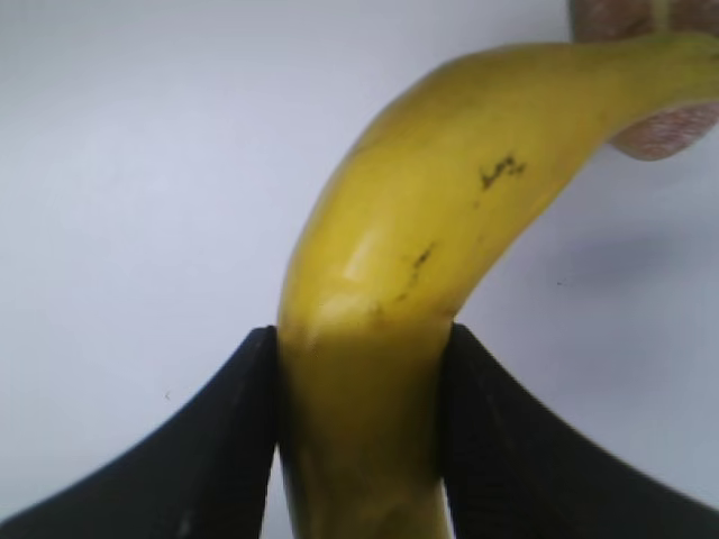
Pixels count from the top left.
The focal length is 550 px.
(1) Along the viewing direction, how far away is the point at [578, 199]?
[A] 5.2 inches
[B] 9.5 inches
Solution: [B] 9.5 inches
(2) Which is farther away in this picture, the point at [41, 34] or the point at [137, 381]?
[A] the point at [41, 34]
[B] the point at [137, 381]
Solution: [B] the point at [137, 381]
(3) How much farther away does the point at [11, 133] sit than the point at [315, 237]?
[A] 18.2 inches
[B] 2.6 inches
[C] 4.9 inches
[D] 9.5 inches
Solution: [C] 4.9 inches
